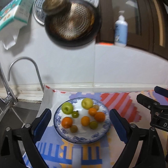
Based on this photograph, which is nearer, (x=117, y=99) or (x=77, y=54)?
(x=77, y=54)

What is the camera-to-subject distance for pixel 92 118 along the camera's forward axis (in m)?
0.28

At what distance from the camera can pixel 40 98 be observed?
382mm

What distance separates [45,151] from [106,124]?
0.748 feet

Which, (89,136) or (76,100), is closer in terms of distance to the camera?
(89,136)

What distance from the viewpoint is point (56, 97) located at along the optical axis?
36.4 cm

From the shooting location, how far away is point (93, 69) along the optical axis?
0.36m

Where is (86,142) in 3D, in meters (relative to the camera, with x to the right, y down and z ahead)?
(0.010, 0.175, 0.190)

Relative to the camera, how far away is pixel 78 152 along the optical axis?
169 millimetres

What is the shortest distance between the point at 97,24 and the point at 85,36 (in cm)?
7.0

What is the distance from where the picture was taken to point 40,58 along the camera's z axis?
323 mm

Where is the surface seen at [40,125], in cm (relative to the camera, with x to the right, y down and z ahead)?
(-4.7, 4.4, 6.8)

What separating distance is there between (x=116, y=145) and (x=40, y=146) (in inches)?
9.77

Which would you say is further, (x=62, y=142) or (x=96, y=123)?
(x=96, y=123)

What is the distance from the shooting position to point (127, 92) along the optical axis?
402 millimetres

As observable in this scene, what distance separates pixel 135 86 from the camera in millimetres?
396

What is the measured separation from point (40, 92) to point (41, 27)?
1.139ft
